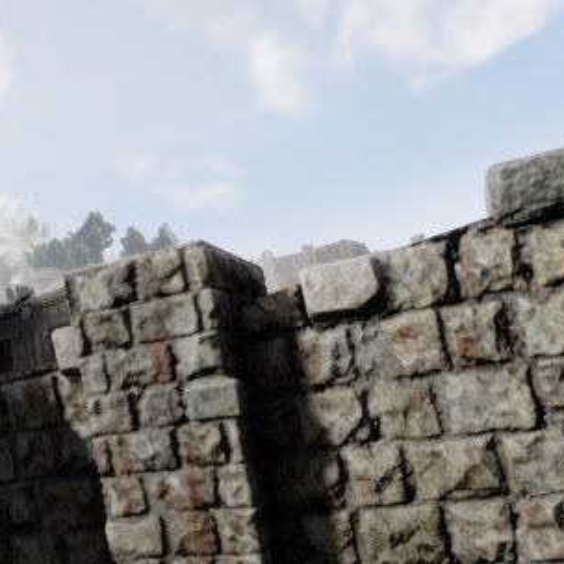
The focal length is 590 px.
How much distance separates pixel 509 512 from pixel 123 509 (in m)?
2.93

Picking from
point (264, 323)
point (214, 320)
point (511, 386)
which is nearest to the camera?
point (511, 386)

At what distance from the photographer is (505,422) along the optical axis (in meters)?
4.05

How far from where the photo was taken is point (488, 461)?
13.3ft

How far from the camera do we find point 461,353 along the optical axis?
13.8 feet

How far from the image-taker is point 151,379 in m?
4.56

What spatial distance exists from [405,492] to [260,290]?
7.43 ft

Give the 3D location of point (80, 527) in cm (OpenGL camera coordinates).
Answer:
(-181, -221, -507)

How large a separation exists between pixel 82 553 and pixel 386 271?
3.63 metres

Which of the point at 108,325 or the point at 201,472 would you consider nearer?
the point at 201,472

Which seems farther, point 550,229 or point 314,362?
point 314,362

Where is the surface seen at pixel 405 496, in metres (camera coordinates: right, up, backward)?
(0.92, -1.60, -4.20)

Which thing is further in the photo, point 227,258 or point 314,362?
point 227,258

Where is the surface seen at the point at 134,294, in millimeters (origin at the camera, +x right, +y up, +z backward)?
(-1144, -120, -4693)

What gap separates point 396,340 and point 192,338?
1528mm

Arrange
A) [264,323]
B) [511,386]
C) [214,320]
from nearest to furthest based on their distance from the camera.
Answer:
[511,386] → [214,320] → [264,323]

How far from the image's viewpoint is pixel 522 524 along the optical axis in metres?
3.92

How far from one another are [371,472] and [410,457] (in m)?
0.32

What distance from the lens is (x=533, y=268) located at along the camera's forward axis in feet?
13.6

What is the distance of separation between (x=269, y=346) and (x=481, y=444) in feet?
5.78

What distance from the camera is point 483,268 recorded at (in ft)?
14.0

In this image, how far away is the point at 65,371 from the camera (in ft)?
17.2

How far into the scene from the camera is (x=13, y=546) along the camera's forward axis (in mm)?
5289
